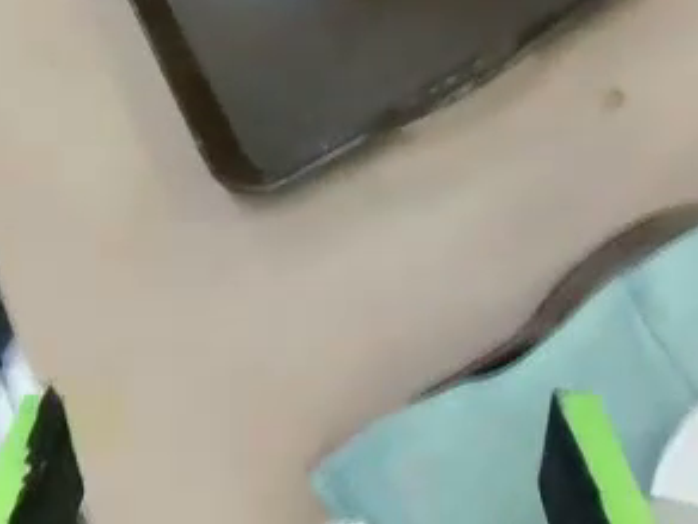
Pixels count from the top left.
Query: How far apart are the point at (280,111) and the point at (230,486) in real space, point to point?
[A] 20.8 centimeters
[B] 34.6 centimeters
Result: [A]
Query: Let me know the depth of the point at (285,501).
[A] 25.7 centimeters
[B] 71.0 centimeters
[C] 42.7 centimeters
[D] 15.5 centimeters
Result: [C]
Query: Need depth of the point at (450,422) from the camera.
[A] 81.8 centimeters
[B] 19.0 centimeters
[C] 169.8 centimeters
[D] 39.4 centimeters
Result: [D]
Query: distance camera the point at (230,486)
[A] 43.4 centimeters
[B] 21.7 centimeters
Result: [A]
Query: distance the point at (450,295) and the point at (111,259)
[A] 10.7 centimeters
[B] 19.4 centimeters
[C] 5.9 centimeters
Result: [B]
Query: what is distance of the point at (111,259) to the camera
[A] 48.5 centimeters
[B] 33.0 centimeters
[C] 71.4 centimeters
[D] 22.4 centimeters
Result: [A]
Query: I want to know how far the point at (280,111) is from the camera.
[A] 33.1 centimeters
[B] 22.7 centimeters
[C] 15.6 centimeters
[D] 48.2 centimeters
Result: [D]
